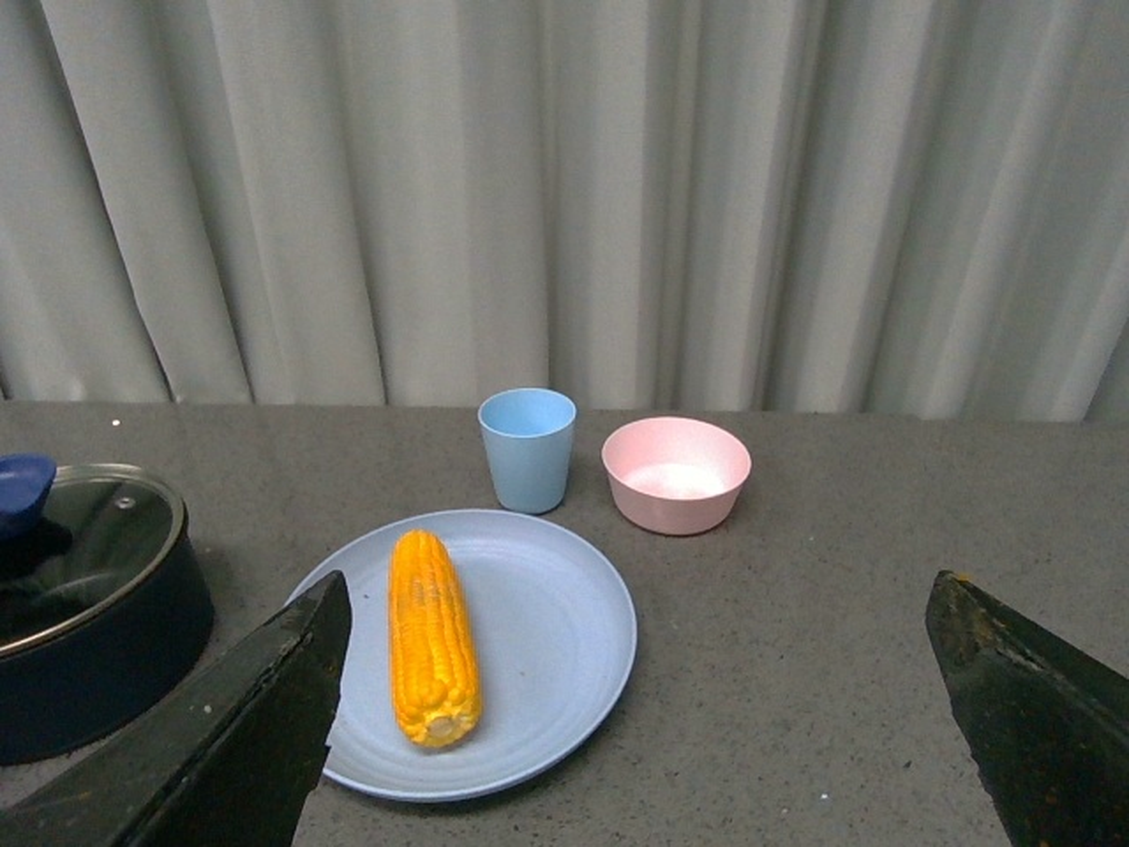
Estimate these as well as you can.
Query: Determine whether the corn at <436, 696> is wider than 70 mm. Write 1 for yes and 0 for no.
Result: 0
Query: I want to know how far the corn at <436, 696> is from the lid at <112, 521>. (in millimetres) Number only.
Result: 266
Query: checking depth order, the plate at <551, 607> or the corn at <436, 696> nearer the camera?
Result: corn
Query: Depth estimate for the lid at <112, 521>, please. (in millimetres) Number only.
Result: 464
